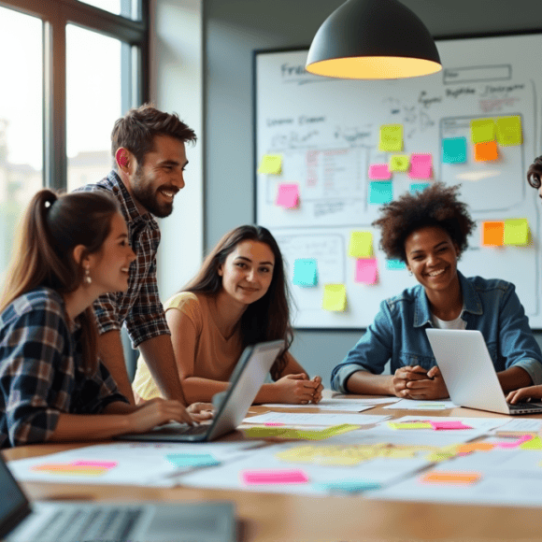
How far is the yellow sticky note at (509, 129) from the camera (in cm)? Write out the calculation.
Edges: (509, 115), (509, 146)
Physical size ~ 13.8 cm
Apparent size = 146 - 115 = 31 px
Focal length ~ 880 px
Distance from the camera = focal length * physical size / apparent size = 880 * 13.8 / 31 = 391.7 cm
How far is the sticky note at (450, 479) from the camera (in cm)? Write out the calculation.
Edges: (419, 477), (480, 479)
Physical size ~ 9.3 cm
Apparent size = sqrt((480 - 419)**2 + (479 - 477)**2) = 61 px
Distance from the camera = focal length * physical size / apparent size = 880 * 9.3 / 61 = 134.2 cm
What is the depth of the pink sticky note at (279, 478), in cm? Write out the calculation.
Edges: (241, 478), (308, 476)
Physical size ~ 10.4 cm
Apparent size = sqrt((308 - 241)**2 + (478 - 476)**2) = 67 px
Distance from the camera = focal length * physical size / apparent size = 880 * 10.4 / 67 = 136.6 cm
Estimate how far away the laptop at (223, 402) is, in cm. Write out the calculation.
Edges: (138, 441), (282, 340)
Physical size ~ 35.6 cm
Apparent size = sqrt((282 - 138)**2 + (441 - 340)**2) = 176 px
Distance from the camera = focal length * physical size / apparent size = 880 * 35.6 / 176 = 178.0 cm
